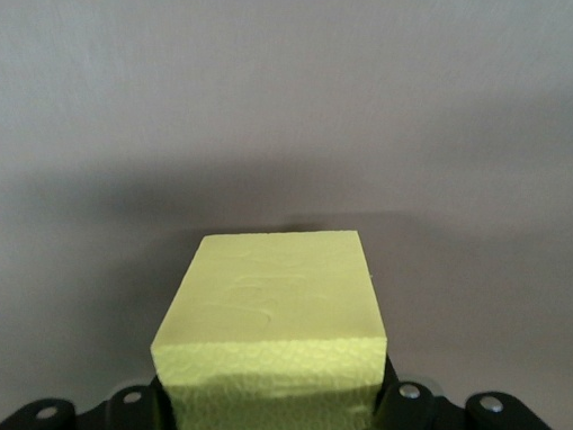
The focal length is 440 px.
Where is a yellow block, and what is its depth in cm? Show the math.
Pixel: (269, 346)
Edges: (153, 344), (385, 344)
Apparent span = 385 − 153 = 232 px
Real span ≈ 5.8 cm
Distance from the camera = focal length × real span ÷ apparent span = 440 × 5.8 ÷ 232 = 11.0 cm
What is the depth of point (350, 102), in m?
0.203
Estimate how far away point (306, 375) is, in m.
0.110
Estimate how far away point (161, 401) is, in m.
0.117
